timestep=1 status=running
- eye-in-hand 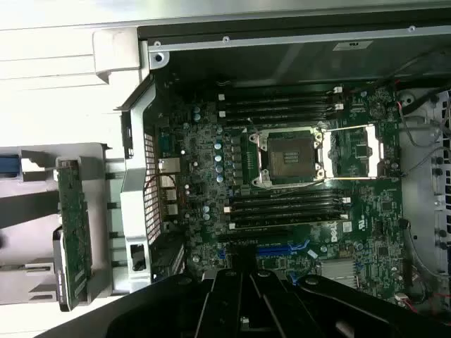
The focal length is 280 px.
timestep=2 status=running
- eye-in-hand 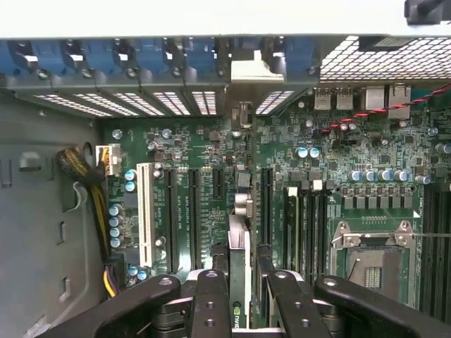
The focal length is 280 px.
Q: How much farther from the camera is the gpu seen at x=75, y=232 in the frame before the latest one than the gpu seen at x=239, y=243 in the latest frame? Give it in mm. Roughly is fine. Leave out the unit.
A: 172
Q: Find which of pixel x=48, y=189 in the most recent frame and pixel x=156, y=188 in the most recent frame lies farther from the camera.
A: pixel x=156, y=188 in the most recent frame
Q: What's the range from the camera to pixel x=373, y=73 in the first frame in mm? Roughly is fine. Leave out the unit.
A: 332
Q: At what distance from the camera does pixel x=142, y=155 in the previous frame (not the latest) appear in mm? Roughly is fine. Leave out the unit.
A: 217
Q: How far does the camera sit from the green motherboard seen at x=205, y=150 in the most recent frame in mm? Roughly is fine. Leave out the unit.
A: 237
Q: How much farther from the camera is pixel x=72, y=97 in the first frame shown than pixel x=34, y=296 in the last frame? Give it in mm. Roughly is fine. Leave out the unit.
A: 212
